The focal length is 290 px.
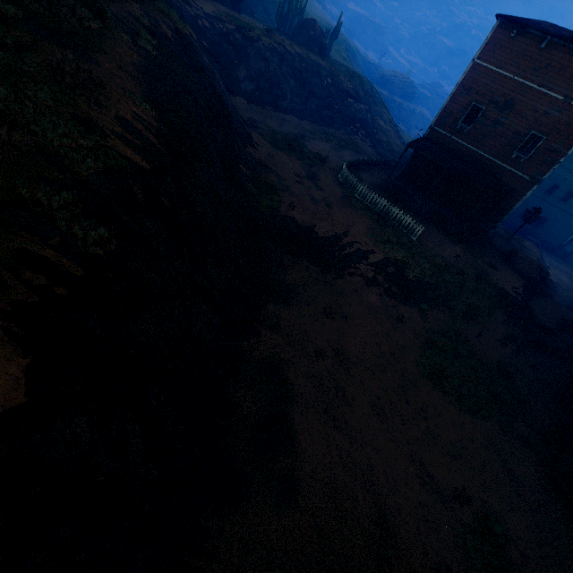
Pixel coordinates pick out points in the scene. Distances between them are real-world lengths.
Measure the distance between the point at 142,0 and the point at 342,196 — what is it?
14.1m

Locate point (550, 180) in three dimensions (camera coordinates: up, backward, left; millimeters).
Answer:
(13864, -37438, -34454)

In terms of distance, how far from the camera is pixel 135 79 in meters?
9.03

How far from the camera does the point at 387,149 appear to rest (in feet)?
119

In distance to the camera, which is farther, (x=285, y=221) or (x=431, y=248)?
(x=431, y=248)

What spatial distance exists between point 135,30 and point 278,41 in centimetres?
2574

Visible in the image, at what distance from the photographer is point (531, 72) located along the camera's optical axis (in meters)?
16.8

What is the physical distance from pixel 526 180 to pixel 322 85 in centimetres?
2517

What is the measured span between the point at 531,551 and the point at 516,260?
17.9 metres

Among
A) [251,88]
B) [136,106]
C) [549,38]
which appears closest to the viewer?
[136,106]

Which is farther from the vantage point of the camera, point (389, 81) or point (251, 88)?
point (389, 81)

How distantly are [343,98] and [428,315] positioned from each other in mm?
30587

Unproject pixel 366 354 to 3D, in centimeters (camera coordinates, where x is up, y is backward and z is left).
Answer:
(-290, -1213, -339)

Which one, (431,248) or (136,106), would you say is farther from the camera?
(431,248)

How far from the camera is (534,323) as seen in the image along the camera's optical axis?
1850 centimetres

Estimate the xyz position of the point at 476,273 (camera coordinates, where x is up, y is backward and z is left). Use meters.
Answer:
(0.83, -18.41, -12.22)

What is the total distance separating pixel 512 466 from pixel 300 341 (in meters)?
9.20

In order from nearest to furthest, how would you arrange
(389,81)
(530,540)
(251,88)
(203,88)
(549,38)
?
(530,540) → (203,88) → (549,38) → (251,88) → (389,81)

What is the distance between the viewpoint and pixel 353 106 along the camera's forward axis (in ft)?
114

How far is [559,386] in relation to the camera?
15.9 meters

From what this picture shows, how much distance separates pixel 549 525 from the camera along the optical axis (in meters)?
9.61

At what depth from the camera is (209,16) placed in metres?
26.1

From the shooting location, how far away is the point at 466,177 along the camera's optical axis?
61.4 ft
